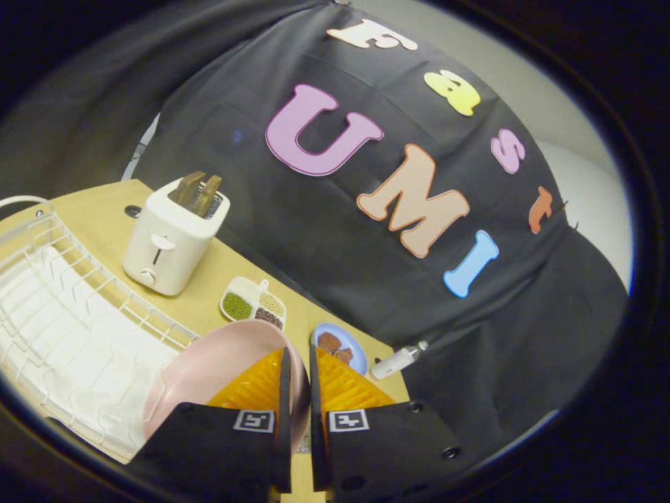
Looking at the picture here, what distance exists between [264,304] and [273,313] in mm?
31

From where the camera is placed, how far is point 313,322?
60.3 centimetres

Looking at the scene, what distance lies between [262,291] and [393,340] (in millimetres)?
666

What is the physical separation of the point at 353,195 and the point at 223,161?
442 millimetres

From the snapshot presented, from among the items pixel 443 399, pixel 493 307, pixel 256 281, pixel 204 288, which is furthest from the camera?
pixel 493 307

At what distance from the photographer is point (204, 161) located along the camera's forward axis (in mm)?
612

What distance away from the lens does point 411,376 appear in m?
0.981

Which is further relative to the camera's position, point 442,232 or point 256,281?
point 442,232

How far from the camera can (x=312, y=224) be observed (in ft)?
2.410

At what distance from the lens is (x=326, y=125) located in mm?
630

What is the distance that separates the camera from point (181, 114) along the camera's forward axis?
1.706 feet

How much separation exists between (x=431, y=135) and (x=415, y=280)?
0.611 m

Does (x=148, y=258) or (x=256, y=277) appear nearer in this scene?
(x=148, y=258)

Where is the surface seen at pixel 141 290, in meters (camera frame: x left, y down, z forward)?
(0.319, 0.073, 0.274)

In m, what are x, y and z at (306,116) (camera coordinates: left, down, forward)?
(0.073, -0.500, 0.612)

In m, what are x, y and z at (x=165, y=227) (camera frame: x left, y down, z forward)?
(0.226, -0.041, 0.247)

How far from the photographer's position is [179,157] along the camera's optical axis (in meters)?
0.588

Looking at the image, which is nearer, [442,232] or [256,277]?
[256,277]

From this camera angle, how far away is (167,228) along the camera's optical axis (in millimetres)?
249

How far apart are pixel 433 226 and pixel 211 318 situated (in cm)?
74.9

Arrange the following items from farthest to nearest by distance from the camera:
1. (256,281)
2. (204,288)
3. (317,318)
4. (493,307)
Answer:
(493,307), (317,318), (256,281), (204,288)

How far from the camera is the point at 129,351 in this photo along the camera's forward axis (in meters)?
0.177

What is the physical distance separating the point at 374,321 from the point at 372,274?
236 mm
